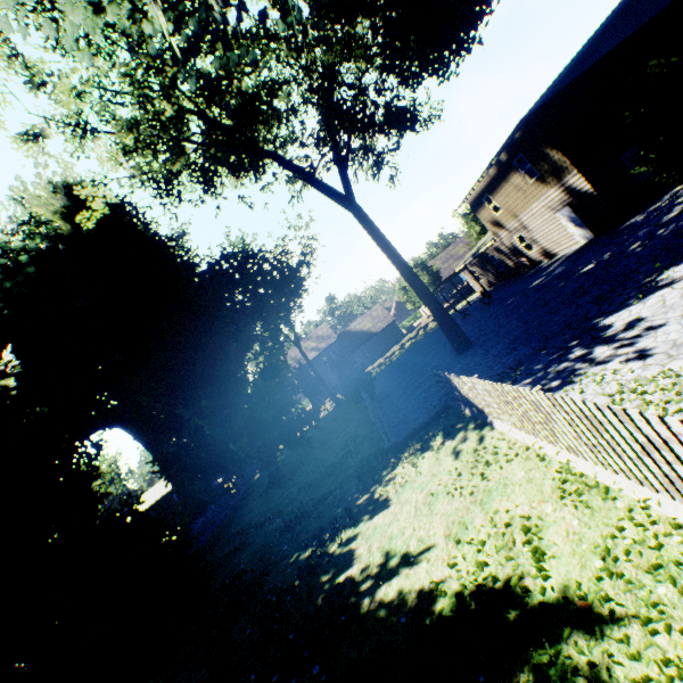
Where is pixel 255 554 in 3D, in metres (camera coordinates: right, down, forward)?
(-2.85, 7.11, 12.37)

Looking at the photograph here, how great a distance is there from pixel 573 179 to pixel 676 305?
1405 cm

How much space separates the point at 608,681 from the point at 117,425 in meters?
40.3

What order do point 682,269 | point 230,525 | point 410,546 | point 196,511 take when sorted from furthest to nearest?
point 196,511 → point 230,525 → point 682,269 → point 410,546

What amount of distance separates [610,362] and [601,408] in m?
4.22

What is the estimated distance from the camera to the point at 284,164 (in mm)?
19227

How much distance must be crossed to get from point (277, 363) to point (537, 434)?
23723 mm

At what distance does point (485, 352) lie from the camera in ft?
46.6

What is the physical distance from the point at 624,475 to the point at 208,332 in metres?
25.6

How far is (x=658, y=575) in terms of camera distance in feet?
10.5

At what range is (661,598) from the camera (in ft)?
10.00

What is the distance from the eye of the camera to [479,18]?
10.1 meters

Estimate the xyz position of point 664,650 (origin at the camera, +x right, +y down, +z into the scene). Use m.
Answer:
(2.43, 2.33, 2.75)

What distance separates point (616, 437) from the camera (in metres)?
3.69

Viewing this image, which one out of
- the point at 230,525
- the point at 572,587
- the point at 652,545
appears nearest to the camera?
the point at 652,545

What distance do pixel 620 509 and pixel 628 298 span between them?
693cm

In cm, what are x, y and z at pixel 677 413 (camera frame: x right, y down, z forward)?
(431, 93, 460)

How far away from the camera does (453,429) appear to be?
959 centimetres

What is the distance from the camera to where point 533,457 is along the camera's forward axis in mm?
6042

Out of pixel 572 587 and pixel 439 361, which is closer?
pixel 572 587

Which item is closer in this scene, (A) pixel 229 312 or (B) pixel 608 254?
(B) pixel 608 254

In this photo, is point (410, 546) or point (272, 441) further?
point (272, 441)

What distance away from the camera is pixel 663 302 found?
746 cm
